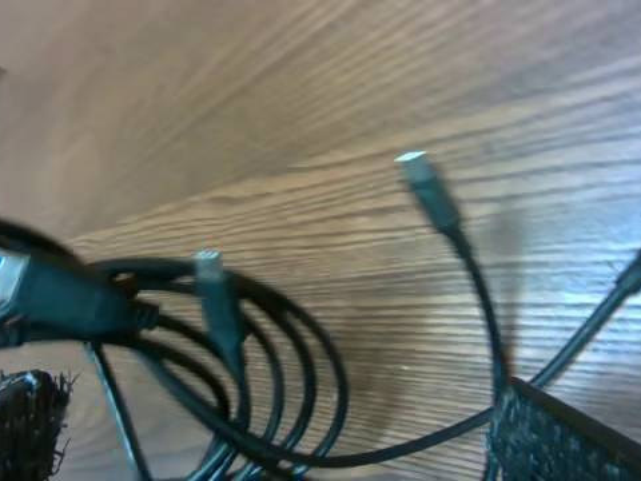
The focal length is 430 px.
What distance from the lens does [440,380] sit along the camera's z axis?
7.63 inches

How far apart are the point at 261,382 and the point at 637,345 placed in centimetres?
18.0

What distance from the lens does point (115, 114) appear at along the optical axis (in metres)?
0.434

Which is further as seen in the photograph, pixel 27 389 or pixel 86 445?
pixel 86 445

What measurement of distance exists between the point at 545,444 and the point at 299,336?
15.6 cm

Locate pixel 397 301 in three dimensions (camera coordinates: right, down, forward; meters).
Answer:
(0.036, 0.029, 0.212)

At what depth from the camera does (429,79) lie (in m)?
0.222

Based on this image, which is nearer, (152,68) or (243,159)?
(243,159)

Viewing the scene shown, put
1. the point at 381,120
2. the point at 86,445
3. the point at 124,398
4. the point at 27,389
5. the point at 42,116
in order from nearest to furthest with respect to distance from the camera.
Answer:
1. the point at 27,389
2. the point at 381,120
3. the point at 124,398
4. the point at 86,445
5. the point at 42,116

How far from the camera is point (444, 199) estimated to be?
20.6 cm

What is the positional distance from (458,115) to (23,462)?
0.206m

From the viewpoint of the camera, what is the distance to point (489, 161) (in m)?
0.197

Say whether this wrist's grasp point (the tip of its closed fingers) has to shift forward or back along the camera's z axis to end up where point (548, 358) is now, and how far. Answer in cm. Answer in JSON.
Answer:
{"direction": "forward", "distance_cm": 7.7}

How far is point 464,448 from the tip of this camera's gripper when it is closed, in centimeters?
12.2

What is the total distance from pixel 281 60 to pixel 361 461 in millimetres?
246

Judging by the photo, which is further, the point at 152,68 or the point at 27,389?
the point at 152,68

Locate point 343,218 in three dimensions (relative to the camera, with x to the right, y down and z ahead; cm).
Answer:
(1.2, -1.2, 23.9)

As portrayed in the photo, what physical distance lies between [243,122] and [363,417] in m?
0.207

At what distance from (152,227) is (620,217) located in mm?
312

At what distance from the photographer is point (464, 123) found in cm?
20.7

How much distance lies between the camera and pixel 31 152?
582mm

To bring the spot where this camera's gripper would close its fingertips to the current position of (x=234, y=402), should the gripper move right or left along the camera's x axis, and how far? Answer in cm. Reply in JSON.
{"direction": "left", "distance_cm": 4.5}

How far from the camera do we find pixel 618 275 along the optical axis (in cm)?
16.3

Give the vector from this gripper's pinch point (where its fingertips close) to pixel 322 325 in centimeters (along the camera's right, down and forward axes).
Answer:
(0.9, 1.1, 14.0)

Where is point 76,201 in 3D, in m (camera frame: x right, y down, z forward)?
(-0.270, -0.044, 0.456)

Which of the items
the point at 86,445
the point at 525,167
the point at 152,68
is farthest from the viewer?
the point at 152,68

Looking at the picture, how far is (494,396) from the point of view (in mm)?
180
